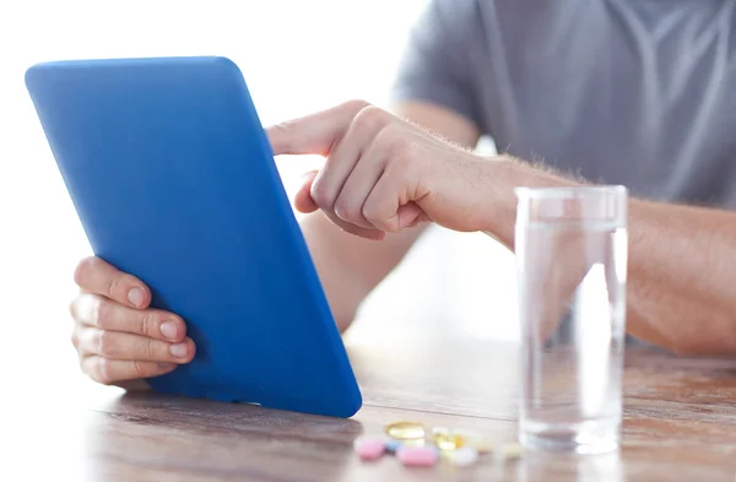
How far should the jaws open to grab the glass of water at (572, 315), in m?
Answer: I'd say 0.052 meters.
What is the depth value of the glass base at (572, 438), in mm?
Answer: The depth is 694 millimeters.
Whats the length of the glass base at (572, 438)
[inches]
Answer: It measures roughly 2.0 inches.
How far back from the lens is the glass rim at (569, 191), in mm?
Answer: The camera is 680 millimeters from the glass rim at (569, 191).
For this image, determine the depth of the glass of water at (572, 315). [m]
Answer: I'd estimate 0.692 meters.
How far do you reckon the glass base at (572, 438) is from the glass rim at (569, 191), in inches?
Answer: Around 4.9 inches, point to point.
